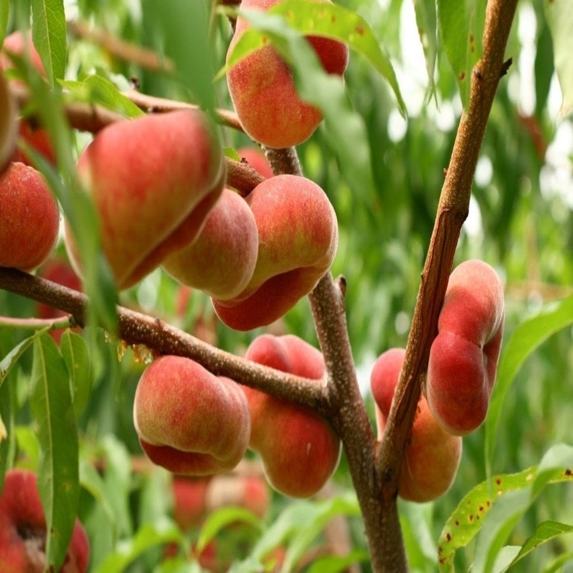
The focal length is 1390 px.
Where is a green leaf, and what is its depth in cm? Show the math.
Location: (316, 95)
Endpoints: (257, 10), (373, 187)
Apparent size = sqrt((373 - 257)^2 + (187 - 10)^2) = 212 px
Physical size ≈ 6.9 cm
Depth = focal length * physical size / apparent size = 1390 * 6.9 / 212 = 45.2 cm
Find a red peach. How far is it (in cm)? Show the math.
Location: (150, 188)
Endpoints: (111, 269), (189, 110)
Apparent size = sqrt((189 - 111)^2 + (269 - 110)^2) = 177 px
Physical size ≈ 6.2 cm
Depth = focal length * physical size / apparent size = 1390 * 6.2 / 177 = 48.7 cm
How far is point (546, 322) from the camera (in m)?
0.584
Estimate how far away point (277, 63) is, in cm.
62.7
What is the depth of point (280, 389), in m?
0.721
